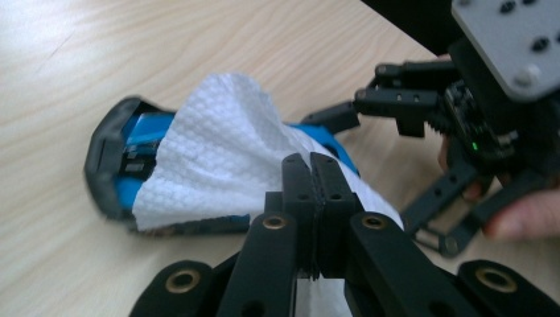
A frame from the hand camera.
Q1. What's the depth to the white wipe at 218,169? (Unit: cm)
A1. 12.0

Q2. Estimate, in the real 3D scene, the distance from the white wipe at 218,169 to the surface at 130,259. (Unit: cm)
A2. 6.9

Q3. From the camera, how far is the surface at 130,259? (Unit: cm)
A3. 14.1

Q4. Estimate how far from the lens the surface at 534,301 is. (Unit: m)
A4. 0.049

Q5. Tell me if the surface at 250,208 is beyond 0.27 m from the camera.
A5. No.

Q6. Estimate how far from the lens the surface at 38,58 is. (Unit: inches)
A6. 7.1

